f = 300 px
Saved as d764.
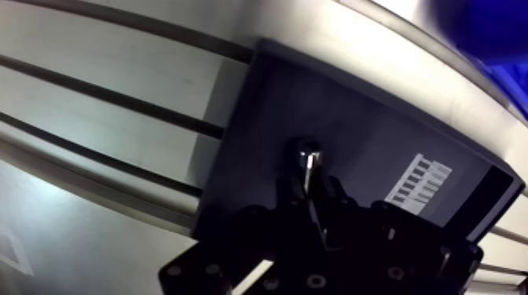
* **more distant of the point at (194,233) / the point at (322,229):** point at (194,233)
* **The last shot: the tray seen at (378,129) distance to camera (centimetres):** 16.5
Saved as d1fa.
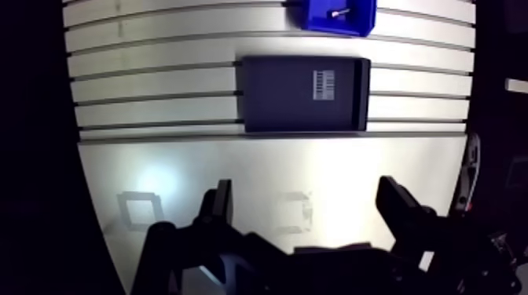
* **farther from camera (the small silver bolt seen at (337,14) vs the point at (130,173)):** point at (130,173)
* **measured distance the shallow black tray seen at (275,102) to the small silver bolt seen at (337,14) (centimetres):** 18.4
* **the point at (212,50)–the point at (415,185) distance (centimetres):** 47.8
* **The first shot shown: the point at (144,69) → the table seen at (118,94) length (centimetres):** 2.8
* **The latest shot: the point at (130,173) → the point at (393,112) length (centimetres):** 51.0
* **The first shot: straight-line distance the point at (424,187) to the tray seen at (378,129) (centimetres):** 6.2
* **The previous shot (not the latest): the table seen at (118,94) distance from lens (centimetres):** 17.2
